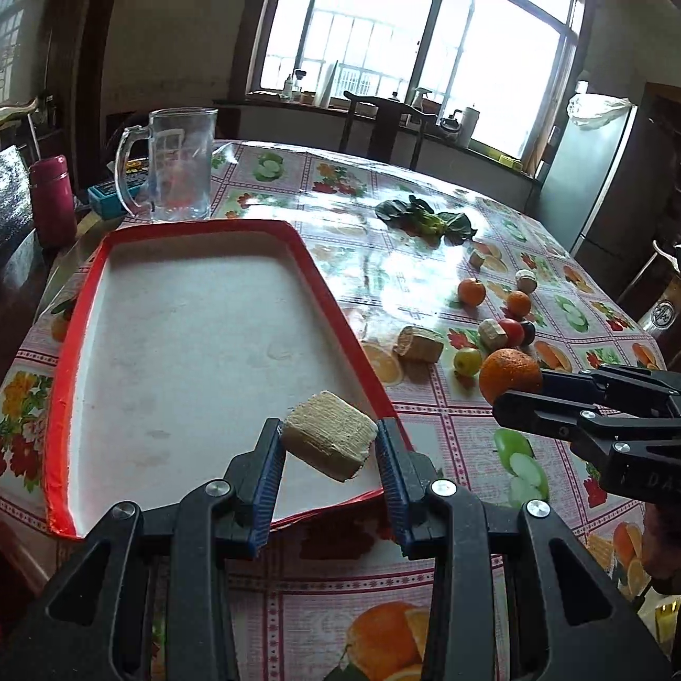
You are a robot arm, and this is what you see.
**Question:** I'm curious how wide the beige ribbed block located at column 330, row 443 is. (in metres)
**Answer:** Roughly 0.031 m.

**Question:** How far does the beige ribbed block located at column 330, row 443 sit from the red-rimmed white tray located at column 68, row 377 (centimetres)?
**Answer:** Somewhere around 18.3 cm.

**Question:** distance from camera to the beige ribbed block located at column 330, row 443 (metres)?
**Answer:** It's 0.104 m away.

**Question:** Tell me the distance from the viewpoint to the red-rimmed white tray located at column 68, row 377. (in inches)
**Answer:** Depth: 6.4 in.

